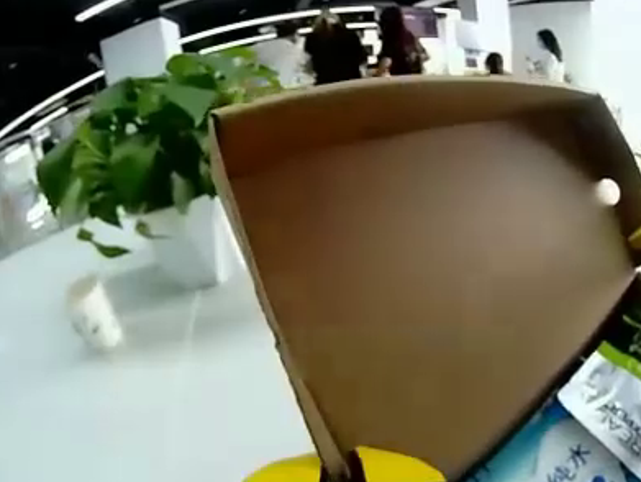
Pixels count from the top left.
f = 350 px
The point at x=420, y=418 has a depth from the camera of 133 mm.
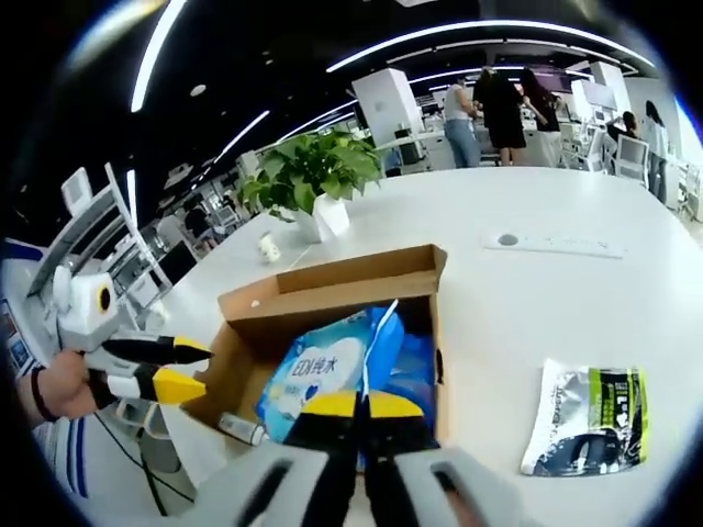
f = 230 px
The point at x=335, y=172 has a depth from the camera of 522 mm.
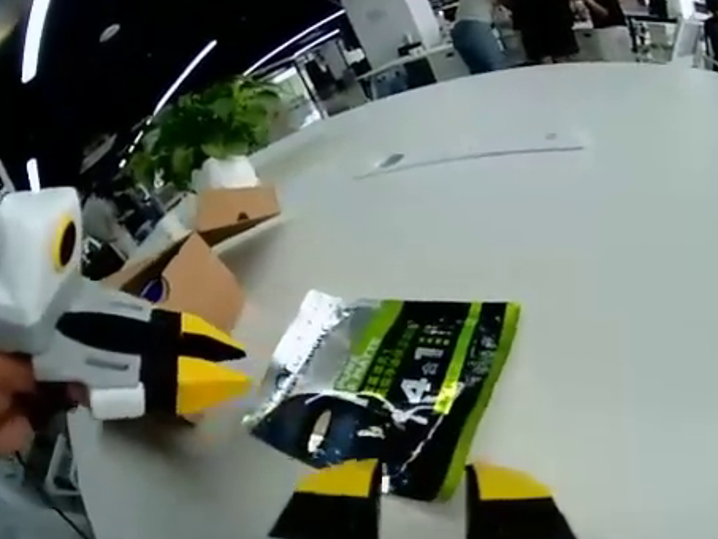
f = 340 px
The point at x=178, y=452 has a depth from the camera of 222 mm.
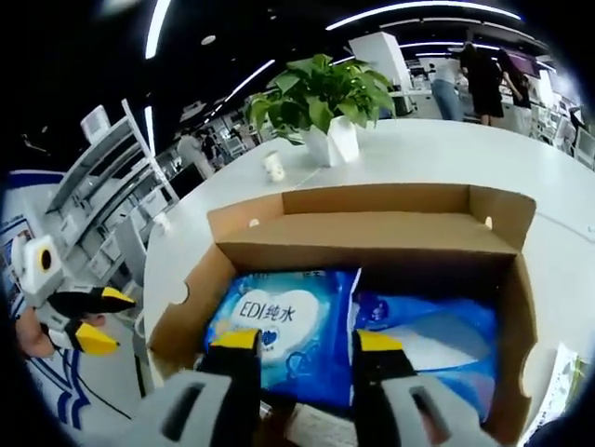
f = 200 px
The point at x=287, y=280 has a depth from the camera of 181 mm.
